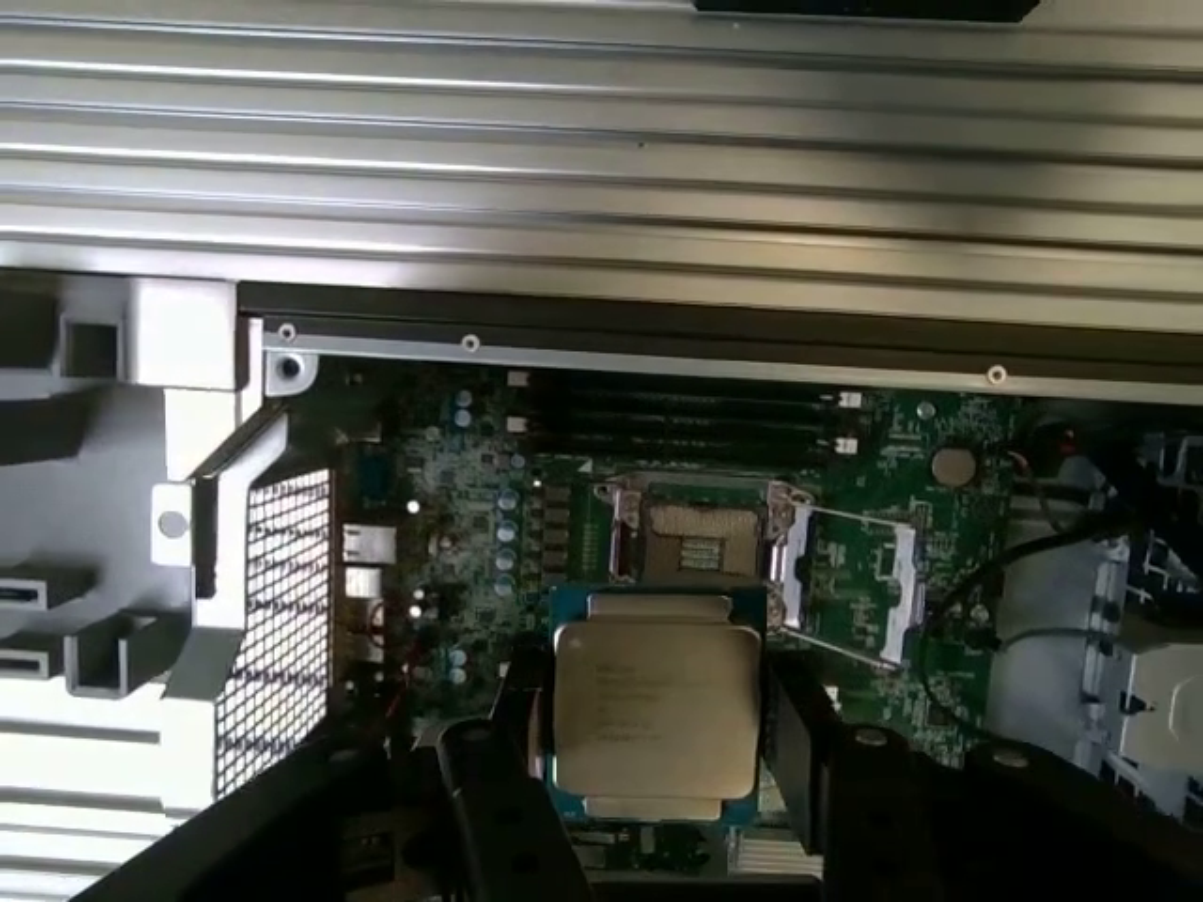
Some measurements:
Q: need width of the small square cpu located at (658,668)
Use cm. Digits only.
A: 3.9
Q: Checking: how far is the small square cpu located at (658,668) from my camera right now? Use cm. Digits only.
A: 13.8
